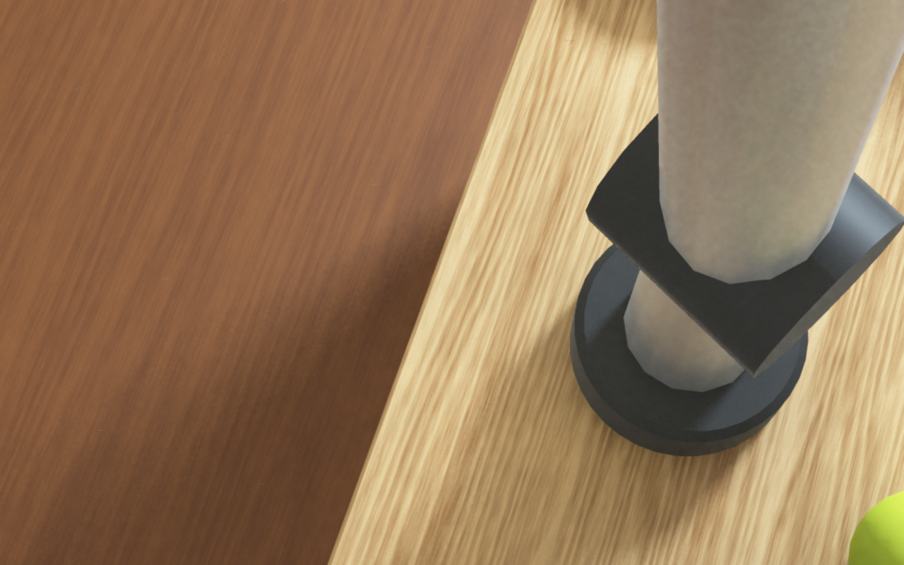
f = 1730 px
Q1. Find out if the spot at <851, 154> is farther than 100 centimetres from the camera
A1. no

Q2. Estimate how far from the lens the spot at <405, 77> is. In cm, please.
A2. 172.7

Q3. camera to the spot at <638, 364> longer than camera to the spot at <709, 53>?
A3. yes

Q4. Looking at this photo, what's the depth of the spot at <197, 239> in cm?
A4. 167.0

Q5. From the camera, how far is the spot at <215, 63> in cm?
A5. 173.0

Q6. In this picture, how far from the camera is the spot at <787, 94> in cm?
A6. 38.9

